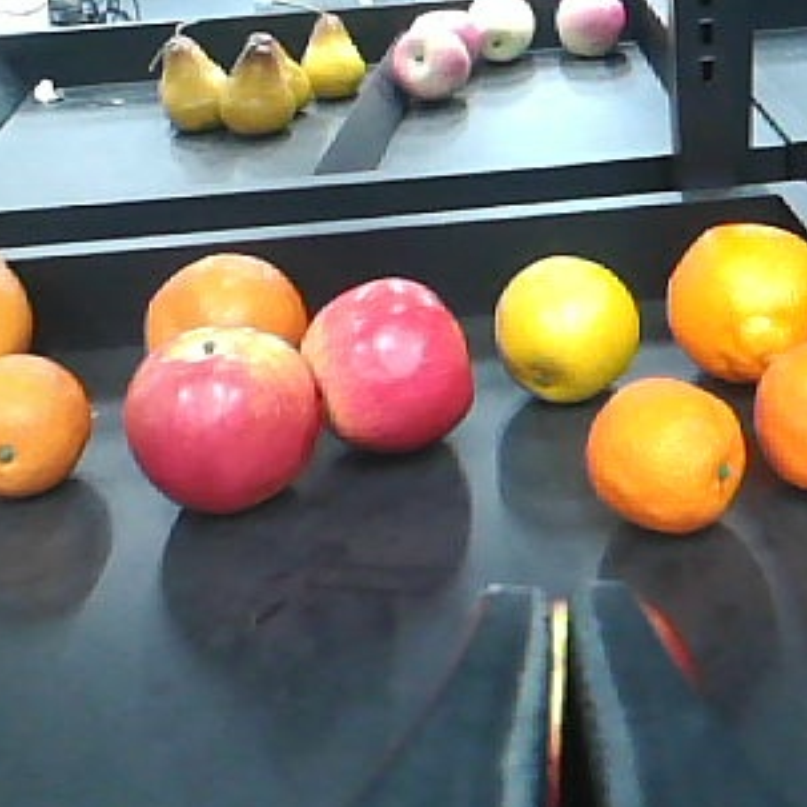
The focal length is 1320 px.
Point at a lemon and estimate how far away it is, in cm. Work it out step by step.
Pixel: (568, 328)
Edge pixels: (567, 257), (567, 403)
Size in pixels = 403 - 257 = 146 px
True size: about 8.4 cm
Distance = focal length * true size / size in pixels = 1320 * 8.4 / 146 = 75.9 cm
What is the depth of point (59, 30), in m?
1.614
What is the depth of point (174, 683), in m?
0.560
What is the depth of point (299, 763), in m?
0.510
